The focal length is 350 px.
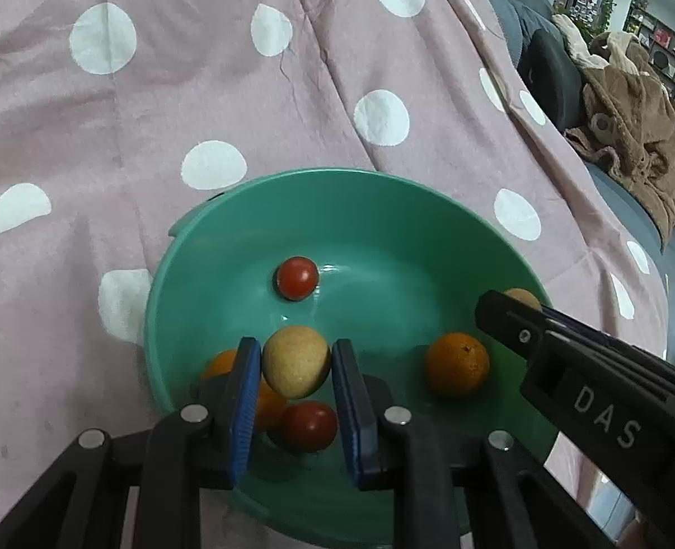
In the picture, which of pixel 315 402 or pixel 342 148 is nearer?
pixel 315 402

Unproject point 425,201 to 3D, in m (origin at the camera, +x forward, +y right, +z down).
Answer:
(0.218, 0.058, -0.047)

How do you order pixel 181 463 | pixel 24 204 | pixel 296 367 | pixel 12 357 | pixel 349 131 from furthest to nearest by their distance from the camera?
1. pixel 349 131
2. pixel 24 204
3. pixel 12 357
4. pixel 296 367
5. pixel 181 463

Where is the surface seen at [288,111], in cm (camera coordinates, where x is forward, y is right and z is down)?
(35.2, -5.2, -18.2)

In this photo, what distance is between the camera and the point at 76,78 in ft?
0.653

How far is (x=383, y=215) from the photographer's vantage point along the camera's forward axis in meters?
0.230

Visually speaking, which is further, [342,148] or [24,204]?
[342,148]

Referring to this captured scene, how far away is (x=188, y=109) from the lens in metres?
0.300

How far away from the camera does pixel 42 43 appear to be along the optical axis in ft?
0.511

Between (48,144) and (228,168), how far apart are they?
18.4 cm

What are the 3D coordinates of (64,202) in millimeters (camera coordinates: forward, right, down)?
(235, -246, -65)

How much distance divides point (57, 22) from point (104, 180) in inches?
6.51

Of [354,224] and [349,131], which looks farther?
[349,131]

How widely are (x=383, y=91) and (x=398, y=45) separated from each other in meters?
0.070

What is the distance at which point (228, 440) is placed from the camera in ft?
0.231

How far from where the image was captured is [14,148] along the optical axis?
18.5 cm

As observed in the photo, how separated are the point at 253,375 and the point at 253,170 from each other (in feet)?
0.876

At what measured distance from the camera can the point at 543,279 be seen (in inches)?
12.34

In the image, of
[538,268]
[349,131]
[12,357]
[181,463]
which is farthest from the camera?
[349,131]

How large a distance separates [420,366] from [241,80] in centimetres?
33.4

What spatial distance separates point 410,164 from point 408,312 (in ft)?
0.624

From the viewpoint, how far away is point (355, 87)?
1.156 ft

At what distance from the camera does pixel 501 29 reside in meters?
0.481
